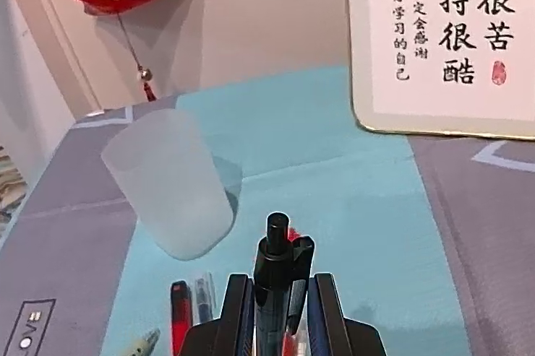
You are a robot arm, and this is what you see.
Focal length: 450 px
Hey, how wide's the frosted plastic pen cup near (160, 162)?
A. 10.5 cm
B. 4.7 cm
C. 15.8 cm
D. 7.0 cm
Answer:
D
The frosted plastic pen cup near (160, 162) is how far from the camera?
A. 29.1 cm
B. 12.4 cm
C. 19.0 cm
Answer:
A
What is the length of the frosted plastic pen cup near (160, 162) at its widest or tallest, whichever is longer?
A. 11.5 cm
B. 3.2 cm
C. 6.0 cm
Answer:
A
